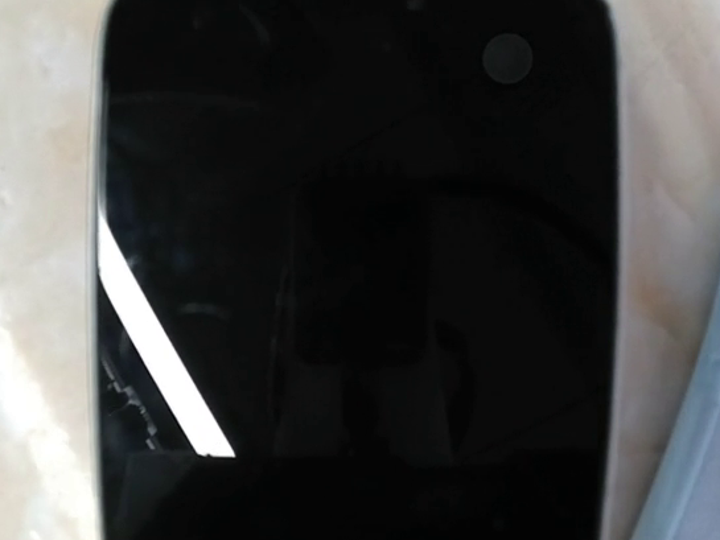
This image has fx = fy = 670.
Need to know the nearer one: pixel 490,383 or pixel 25,468.
=> pixel 490,383
Which of the two, pixel 20,424 or pixel 596,218, is further from the camera?
=> pixel 20,424
What's the z-distance of pixel 533,219 from the camera, in inches?
=> 3.2
